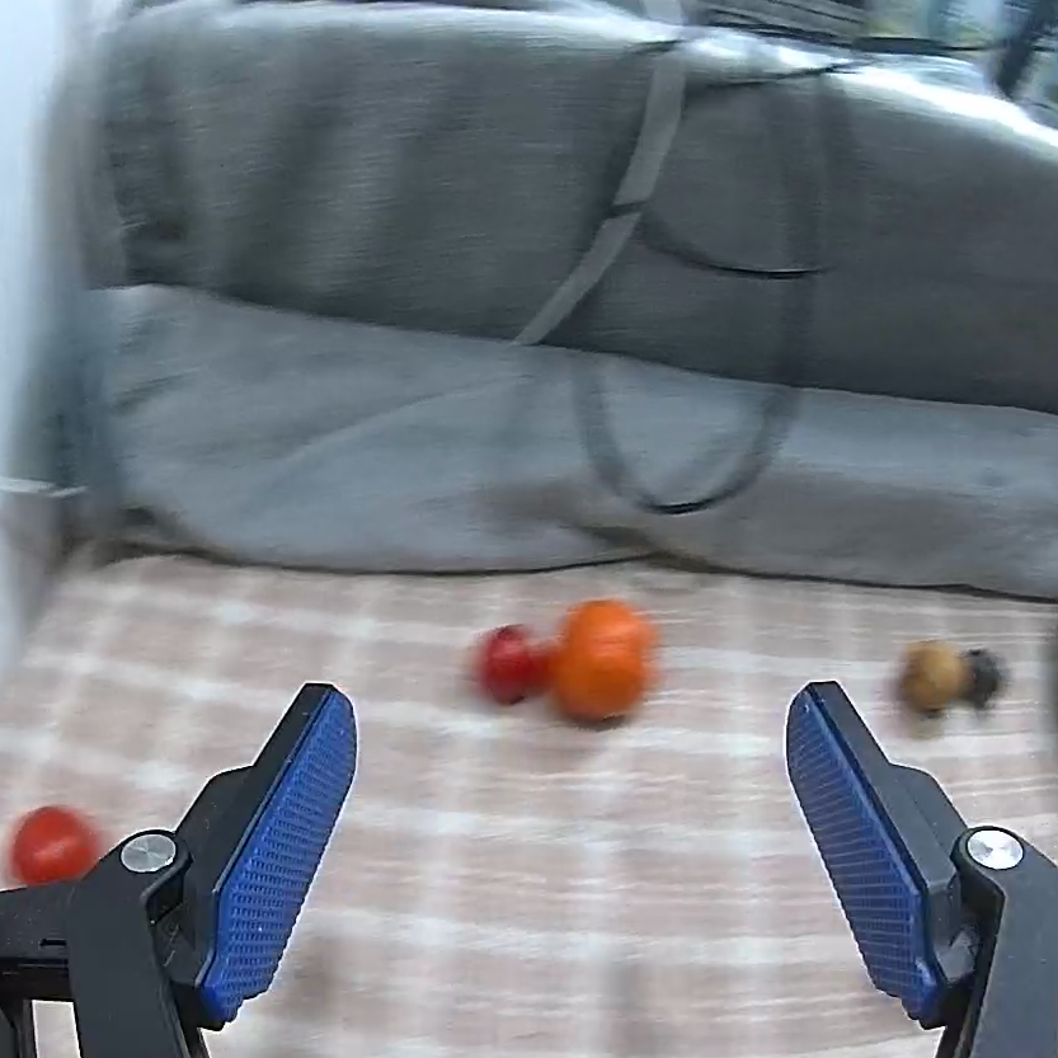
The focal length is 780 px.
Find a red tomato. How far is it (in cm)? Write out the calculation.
Location: (508, 662)
Edges: (504, 705), (516, 625)
Apparent span = sqrt((516 - 504)**2 + (705 - 625)**2) = 81 px
Physical span ~ 2.9 cm
Distance = focal length * physical span / apparent span = 780 * 2.9 / 81 = 27.9 cm
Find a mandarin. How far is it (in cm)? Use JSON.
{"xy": [603, 659], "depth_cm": 25.2}
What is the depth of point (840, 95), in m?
0.255
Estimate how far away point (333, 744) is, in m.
0.105
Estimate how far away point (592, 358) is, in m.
0.315
